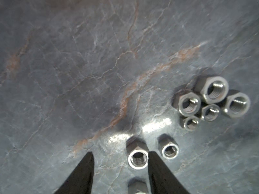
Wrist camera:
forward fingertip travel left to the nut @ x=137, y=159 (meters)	0.018
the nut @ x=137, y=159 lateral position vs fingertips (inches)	right: 0.8
